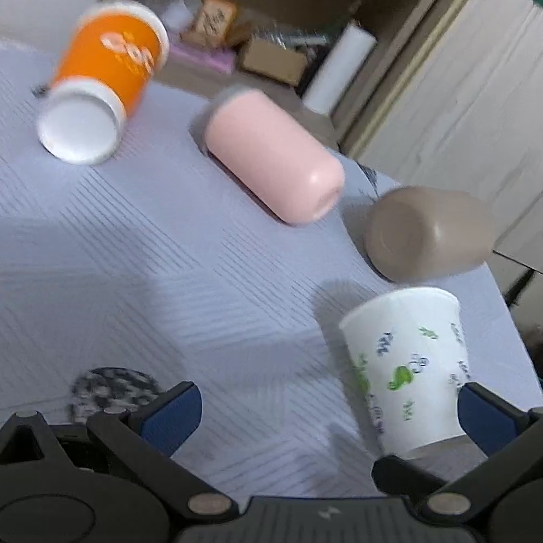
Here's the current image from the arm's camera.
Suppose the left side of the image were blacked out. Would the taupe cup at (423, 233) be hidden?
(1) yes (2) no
(2) no

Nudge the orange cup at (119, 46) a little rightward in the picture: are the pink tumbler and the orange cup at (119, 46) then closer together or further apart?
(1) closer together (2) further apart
(1) closer together

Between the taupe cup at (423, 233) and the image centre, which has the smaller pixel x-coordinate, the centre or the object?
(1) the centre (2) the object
(1) the centre

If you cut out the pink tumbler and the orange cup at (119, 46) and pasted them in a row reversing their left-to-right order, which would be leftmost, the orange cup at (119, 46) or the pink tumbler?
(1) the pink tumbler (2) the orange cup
(1) the pink tumbler

